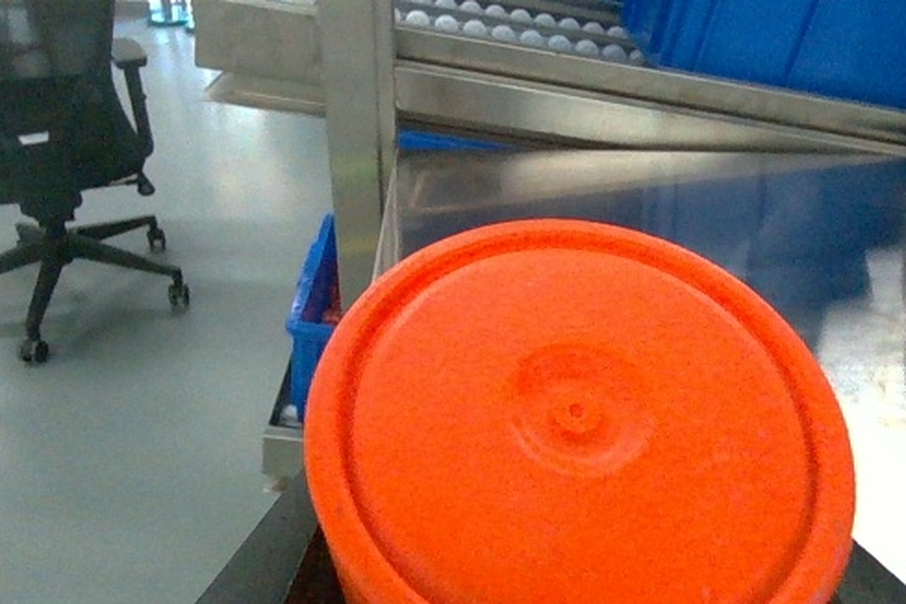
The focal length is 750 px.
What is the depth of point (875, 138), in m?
0.775
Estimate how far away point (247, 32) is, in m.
0.711
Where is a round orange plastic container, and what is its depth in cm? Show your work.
Position in the image: (578, 458)
Opposite edges: (306, 472), (853, 472)
Span in the image = 853 − 306 = 547 px
Physical span ≈ 4.8 cm
Distance = focal length × physical span / span in the image = 750 × 4.8 / 547 = 6.6 cm
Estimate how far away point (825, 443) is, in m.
0.066
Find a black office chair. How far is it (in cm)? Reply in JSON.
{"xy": [15, 80], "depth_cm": 160.9}
